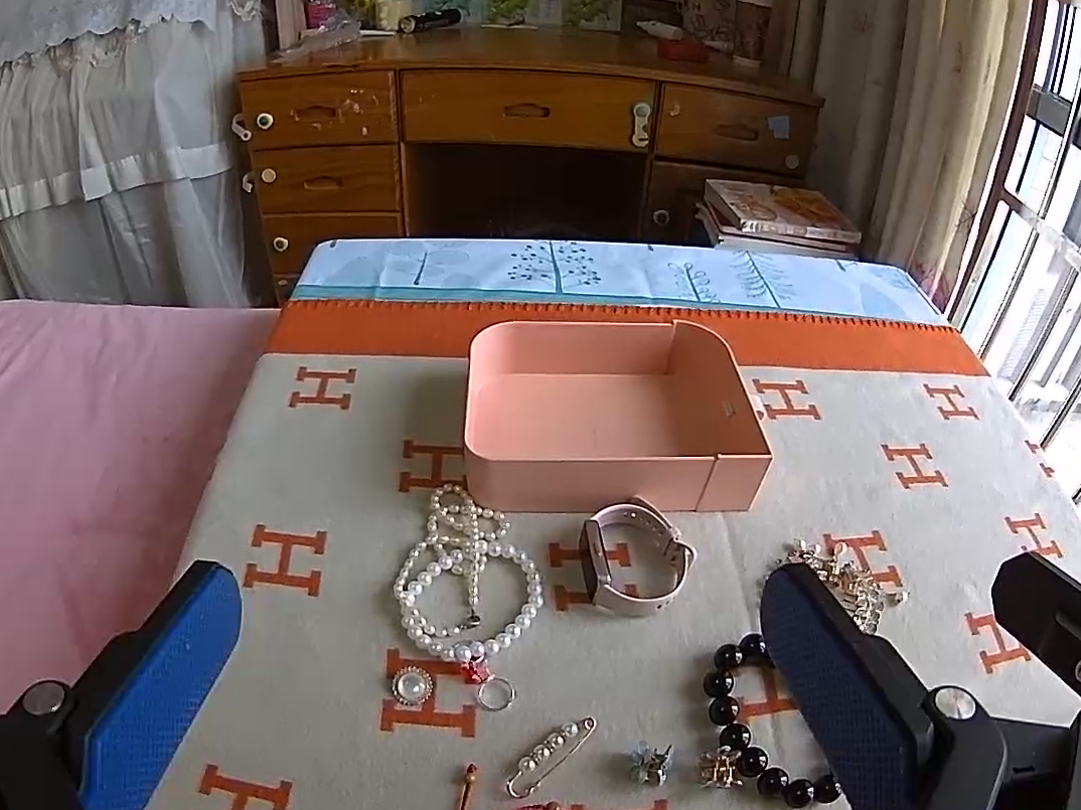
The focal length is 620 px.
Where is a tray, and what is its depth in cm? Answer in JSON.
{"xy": [614, 481], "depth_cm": 34.2}
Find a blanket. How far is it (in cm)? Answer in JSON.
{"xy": [949, 416], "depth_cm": 42.0}
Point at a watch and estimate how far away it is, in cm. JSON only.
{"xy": [633, 556], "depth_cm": 33.7}
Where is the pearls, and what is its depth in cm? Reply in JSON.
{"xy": [467, 582], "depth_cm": 32.7}
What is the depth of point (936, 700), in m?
0.062
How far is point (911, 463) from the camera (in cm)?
38.2
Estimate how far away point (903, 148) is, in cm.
74.3
